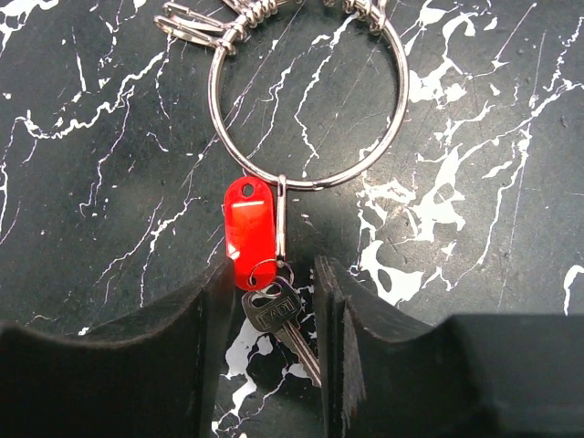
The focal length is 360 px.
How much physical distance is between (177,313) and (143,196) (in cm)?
10.0

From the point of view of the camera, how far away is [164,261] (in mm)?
164

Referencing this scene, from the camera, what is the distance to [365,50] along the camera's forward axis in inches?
5.94

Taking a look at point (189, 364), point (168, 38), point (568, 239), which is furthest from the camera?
point (168, 38)

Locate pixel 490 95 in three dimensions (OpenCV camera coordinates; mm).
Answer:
(80, -51, 144)

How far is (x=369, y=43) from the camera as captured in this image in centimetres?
15.1

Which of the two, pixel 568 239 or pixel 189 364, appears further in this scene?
pixel 568 239

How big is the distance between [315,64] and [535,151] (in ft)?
0.315

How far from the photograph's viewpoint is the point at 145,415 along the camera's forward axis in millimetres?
62

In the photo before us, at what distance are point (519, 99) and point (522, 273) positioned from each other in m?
0.070

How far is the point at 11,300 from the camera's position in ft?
0.576

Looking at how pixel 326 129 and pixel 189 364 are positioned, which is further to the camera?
pixel 326 129

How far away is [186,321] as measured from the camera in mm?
83

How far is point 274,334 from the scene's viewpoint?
155 millimetres

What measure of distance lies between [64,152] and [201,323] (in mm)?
130

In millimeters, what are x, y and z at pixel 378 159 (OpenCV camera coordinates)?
(36, -26, 150)

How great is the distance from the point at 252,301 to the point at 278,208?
4.1 centimetres

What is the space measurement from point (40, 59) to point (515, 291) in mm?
240

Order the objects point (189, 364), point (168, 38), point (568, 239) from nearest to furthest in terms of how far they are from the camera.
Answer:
1. point (189, 364)
2. point (568, 239)
3. point (168, 38)

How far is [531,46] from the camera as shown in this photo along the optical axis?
5.57 inches

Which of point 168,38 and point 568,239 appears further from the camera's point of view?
point 168,38

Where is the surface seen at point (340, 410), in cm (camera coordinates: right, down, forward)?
(1.2, 4.7, 8.9)

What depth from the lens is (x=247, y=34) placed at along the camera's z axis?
158mm
